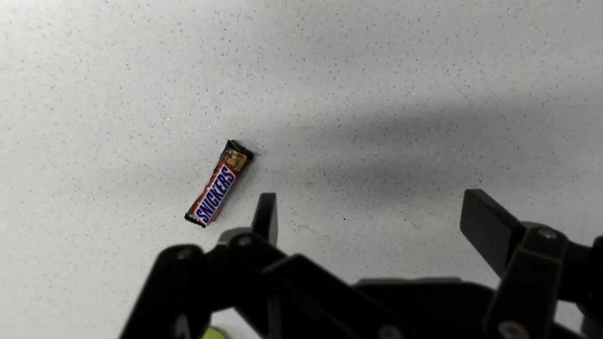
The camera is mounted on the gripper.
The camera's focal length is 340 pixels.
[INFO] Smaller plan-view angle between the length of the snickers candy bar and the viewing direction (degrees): 35 degrees
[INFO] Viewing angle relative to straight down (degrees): 21 degrees
